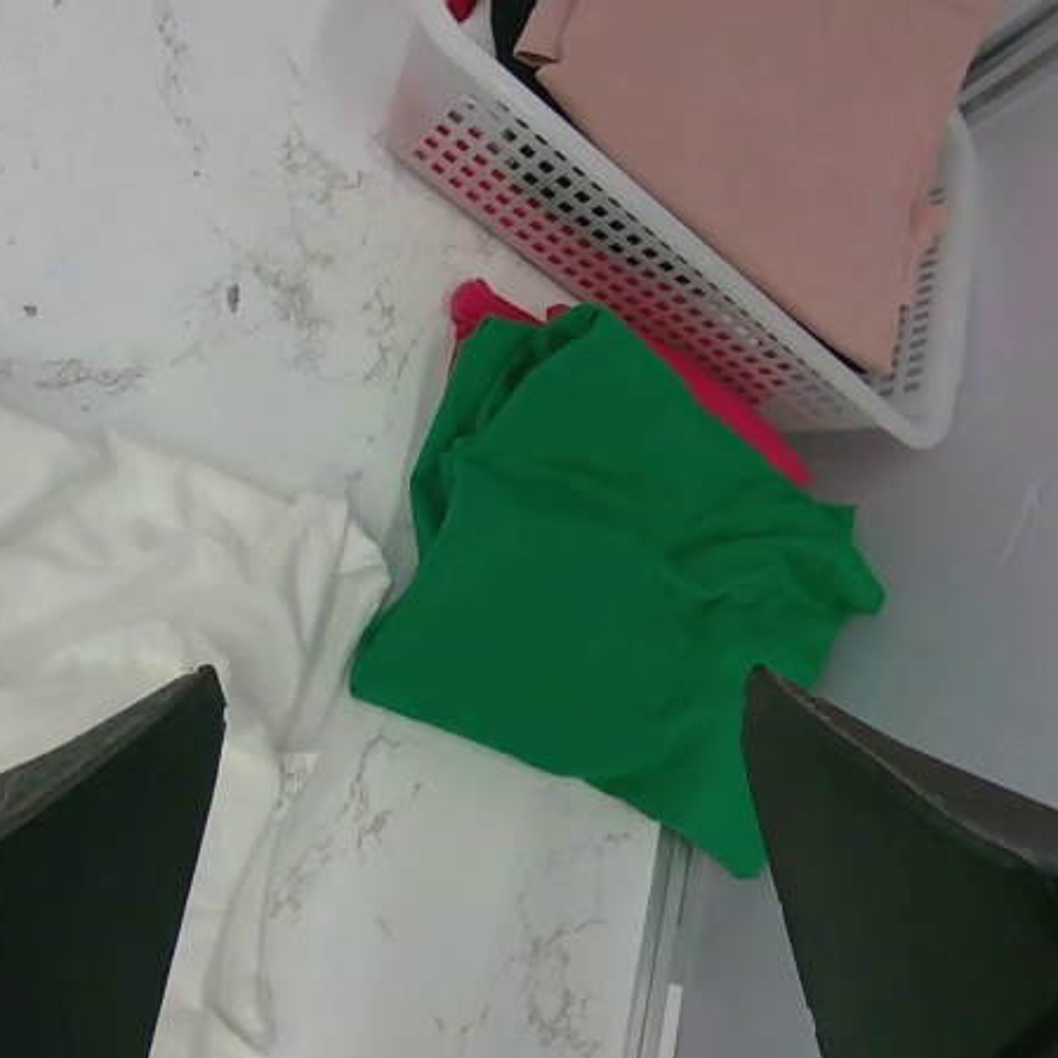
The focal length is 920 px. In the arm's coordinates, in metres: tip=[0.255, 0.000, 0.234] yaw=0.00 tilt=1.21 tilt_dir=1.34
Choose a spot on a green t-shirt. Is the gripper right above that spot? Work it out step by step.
Green t-shirt: pixel (613, 566)
Going straight down, the gripper lands at: (163, 775)
Error right in the picture ≈ 0.168 m
Error up in the picture ≈ 0.089 m
Picture right, in the arm's axes = (cos(yaw), sin(yaw)) = (cos(0.00), sin(0.00)) = (1.000, 0.000)
Picture up, in the arm's axes = (-sin(yaw), cos(yaw)) = (0.000, 1.000)
Move = error right * picture right + error up * picture up = 0.168 * (1.000, 0.000) + 0.089 * (0.000, 1.000) = (0.168, 0.089) m
Goal = tip + move = (0.255, 0.000) + (0.168, 0.089) = (0.423, 0.089) m
Distance to move = sqrt(0.168^2 + 0.089^2) = 0.190 m
Lined up (within 0.02 m)? 0.190 >= 0.02, so no
